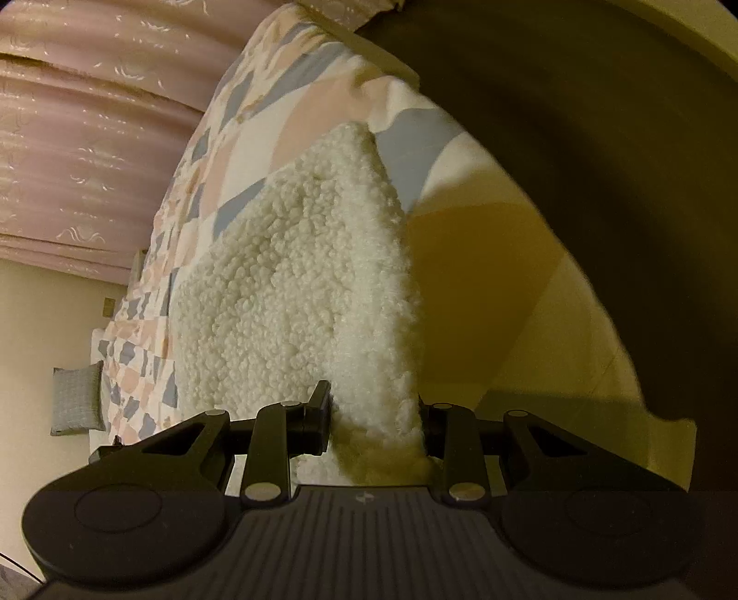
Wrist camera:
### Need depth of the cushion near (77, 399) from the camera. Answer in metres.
1.377 metres, roughly.

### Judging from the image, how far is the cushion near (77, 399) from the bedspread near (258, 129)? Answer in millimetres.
Approximately 1922 millimetres.

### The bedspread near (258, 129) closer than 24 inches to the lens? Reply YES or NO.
YES

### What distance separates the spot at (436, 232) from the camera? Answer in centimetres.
I'd say 23.5 centimetres.

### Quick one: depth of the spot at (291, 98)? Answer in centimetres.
It's roughly 37.3 centimetres from the lens.

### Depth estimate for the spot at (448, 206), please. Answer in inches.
That's 9.2 inches.

